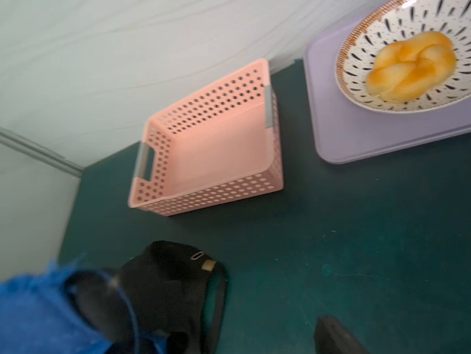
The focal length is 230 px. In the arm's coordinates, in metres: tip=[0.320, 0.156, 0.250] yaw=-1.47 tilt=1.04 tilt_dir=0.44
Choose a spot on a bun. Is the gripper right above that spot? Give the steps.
Bun: pixel (409, 70)
Going straight down, the gripper lands at: (331, 330)
Gap right in the image ≈ 0.159 m
Gap up in the image ≈ 0.288 m
Image right, in the arm's axes = (cos(yaw), sin(yaw)) = (cos(-1.47), sin(-1.47)) = (0.101, -0.995)
Image up, in the arm's axes = (-sin(yaw), cos(yaw)) = (0.995, 0.101)
Move = gap right × image right + gap up × image up = 0.159 × (0.101, -0.995) + 0.288 × (0.995, 0.101) = (0.303, -0.129) m
Target = tip + move = (0.320, 0.156) + (0.303, -0.129) = (0.623, 0.027) m
Distance to move = √(0.303² + (-0.129)²) = 0.329 m
Lined up (within 0.02 m)? 0.329 ≥ 0.02, so no
